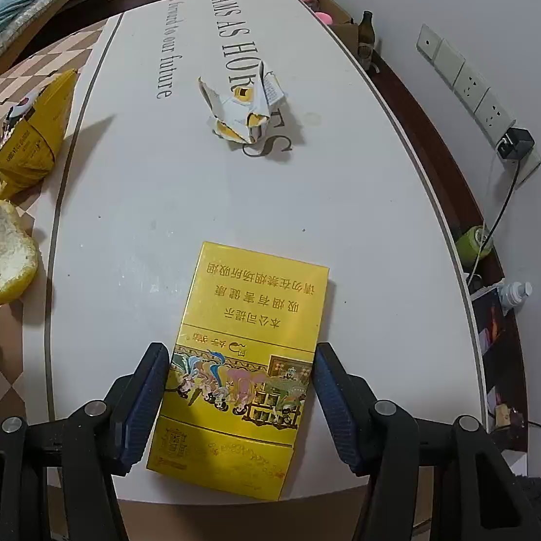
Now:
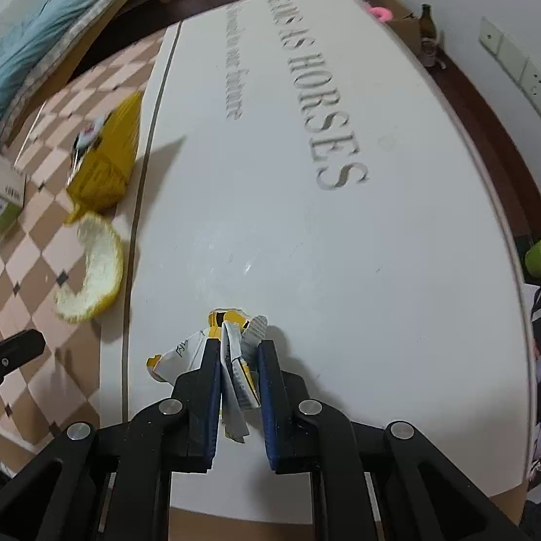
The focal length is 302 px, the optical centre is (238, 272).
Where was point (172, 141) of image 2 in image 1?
[101, 120]
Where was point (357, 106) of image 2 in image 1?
[289, 89]
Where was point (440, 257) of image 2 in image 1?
[367, 221]
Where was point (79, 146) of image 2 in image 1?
[12, 116]
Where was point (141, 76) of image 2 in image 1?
[78, 61]
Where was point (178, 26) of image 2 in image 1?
[120, 16]
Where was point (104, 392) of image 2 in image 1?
[27, 376]
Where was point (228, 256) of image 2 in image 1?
[151, 225]
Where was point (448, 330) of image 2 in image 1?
[381, 290]
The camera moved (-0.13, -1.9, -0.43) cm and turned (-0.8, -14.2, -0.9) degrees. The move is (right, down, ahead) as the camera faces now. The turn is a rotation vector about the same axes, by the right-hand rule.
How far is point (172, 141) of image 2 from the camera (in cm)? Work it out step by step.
Match in image 1: (101, 120)
Lens distortion: too large to triangulate
Depth ≈ 21.7 cm
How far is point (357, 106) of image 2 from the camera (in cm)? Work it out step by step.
Match in image 1: (289, 89)
Lens distortion: too large to triangulate
Depth ≈ 16.9 cm
